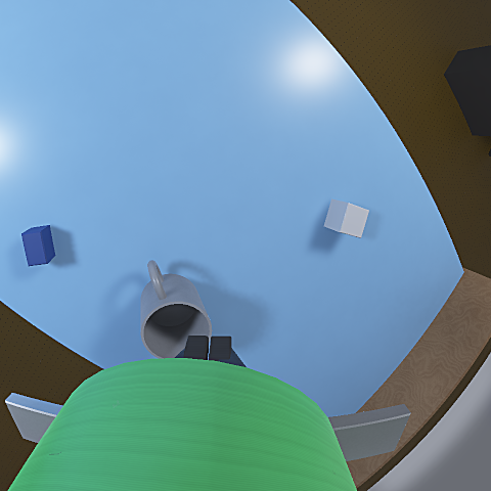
alignment move for the block seen at (38,246), in mm? Positive means right and up.
[-211, +17]
How far above or below the gripper's pointing line is the cube seen at (346,218) in the wrist camera image, in mm? Count up as positive.
+34
Where does the cube seen at (346,218) sit laterally compared with the fingertips, in mm? Count right as positive.
+170
pointing at the point at (265,37): required horizontal and vertical move
I need it in mm. Count right and up as positive.
[+57, +285]
Determine the displacement, expressed in the gripper frame, that brings the fingertips to the point at (287,33). I need it in mm. Use signs: + is right and up and forward.
[+91, +299, +261]
